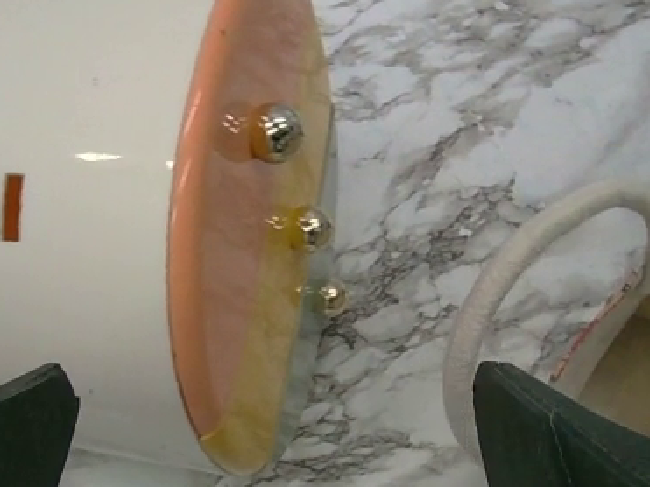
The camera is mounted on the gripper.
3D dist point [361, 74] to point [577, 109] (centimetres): 16
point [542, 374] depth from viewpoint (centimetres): 42
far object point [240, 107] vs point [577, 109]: point [577, 109]
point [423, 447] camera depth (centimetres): 40
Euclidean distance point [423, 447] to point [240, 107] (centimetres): 25
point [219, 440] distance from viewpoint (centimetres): 25
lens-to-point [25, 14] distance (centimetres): 25
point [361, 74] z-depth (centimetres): 54
